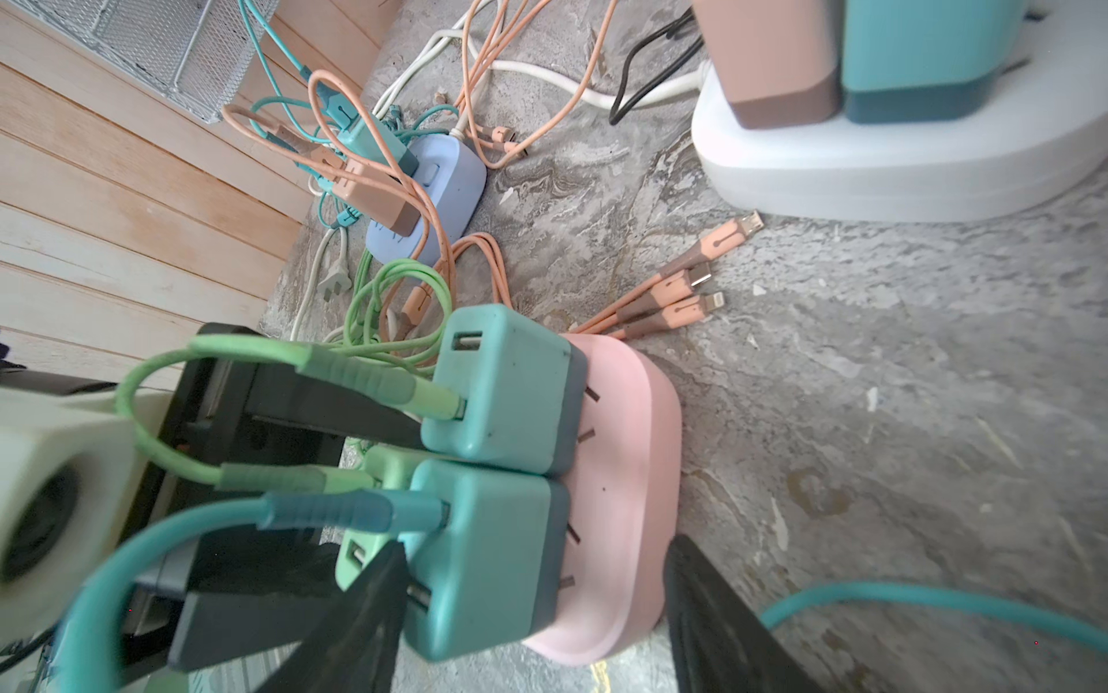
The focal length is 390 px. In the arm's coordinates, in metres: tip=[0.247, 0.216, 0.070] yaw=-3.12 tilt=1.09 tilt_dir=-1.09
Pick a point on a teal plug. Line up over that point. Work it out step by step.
Teal plug: at (486, 558)
Going straight down, the gripper lands at: (564, 557)
Error right in the picture ≈ -0.006 m
Error up in the picture ≈ 0.000 m
Picture right, in the arm's axes = (cos(yaw), sin(yaw)) = (cos(-3.12), sin(-3.12)) = (-1.000, -0.022)
Picture up, in the arm's axes = (-sin(yaw), cos(yaw)) = (0.022, -1.000)
Move = error right × picture right + error up × picture up = -0.006 × (-1.000, -0.022) + 0.000 × (0.022, -1.000) = (0.006, 0.000) m
New position = tip + move = (0.247, 0.216) + (0.006, 0.000) = (0.253, 0.216) m
Length of the move = √(0.006² + 0.000²) = 0.006 m
Lined up already (within 0.02 m)? 0.006 < 0.02, so yes
